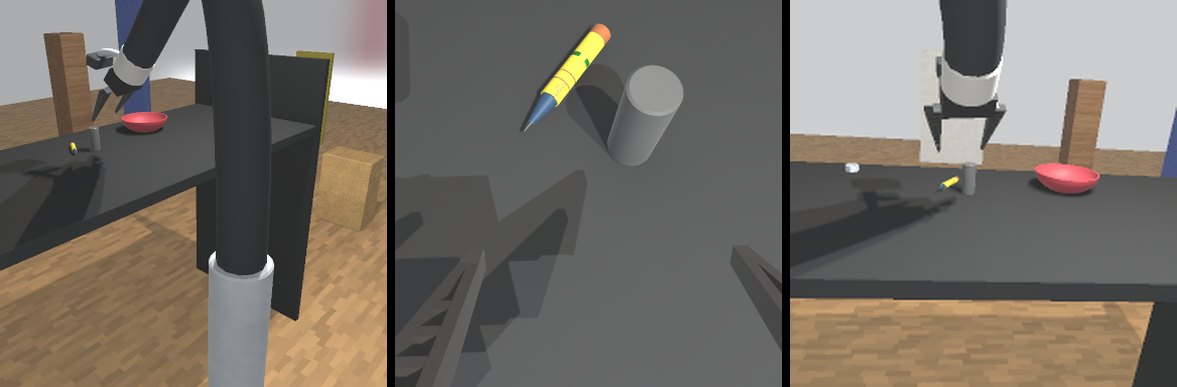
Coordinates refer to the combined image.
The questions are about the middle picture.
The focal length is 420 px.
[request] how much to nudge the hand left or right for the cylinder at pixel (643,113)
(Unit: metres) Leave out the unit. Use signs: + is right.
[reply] 0.023
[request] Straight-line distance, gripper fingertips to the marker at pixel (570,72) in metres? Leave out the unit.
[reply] 0.158
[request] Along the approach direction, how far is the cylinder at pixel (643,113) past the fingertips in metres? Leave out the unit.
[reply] 0.086
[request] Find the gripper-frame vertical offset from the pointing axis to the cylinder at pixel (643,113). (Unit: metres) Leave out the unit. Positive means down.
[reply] -0.020
